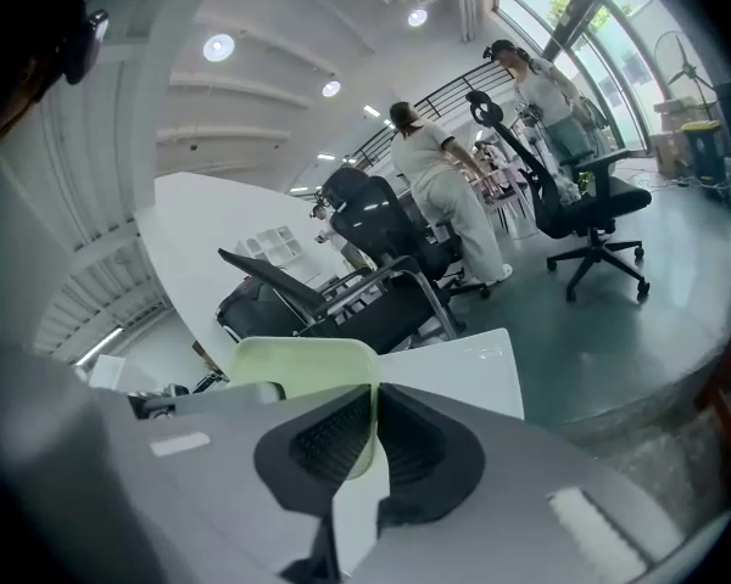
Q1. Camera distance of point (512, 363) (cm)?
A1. Approx. 22.2cm.

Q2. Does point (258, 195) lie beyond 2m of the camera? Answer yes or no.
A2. Yes.

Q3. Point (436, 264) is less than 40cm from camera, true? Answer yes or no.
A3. No.

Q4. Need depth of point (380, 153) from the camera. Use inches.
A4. Approx. 197.8in.

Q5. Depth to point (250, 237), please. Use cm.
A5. Approx. 249.8cm.

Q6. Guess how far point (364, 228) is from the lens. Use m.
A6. Approx. 0.976m.

